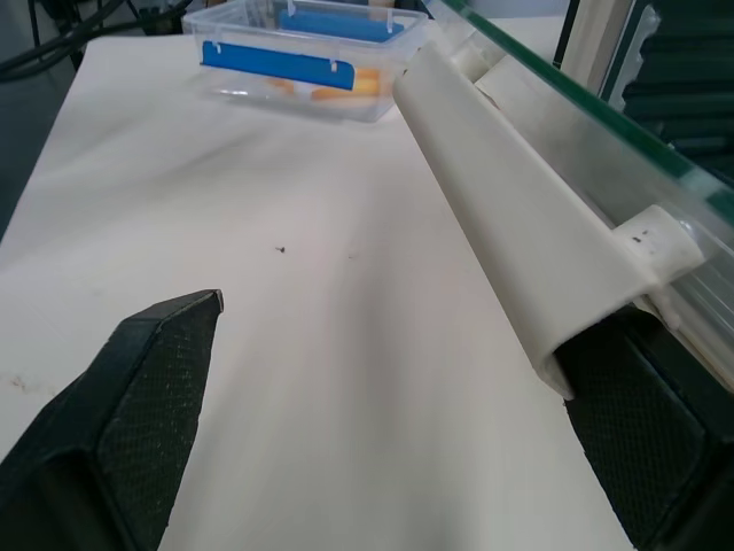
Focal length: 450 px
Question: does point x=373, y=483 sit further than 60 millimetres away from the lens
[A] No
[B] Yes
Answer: [B] Yes

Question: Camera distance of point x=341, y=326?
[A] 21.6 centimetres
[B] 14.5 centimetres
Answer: [A] 21.6 centimetres

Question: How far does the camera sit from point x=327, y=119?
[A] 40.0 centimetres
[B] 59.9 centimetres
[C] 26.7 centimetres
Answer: [A] 40.0 centimetres

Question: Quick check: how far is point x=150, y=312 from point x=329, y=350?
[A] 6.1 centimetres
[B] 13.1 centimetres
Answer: [B] 13.1 centimetres

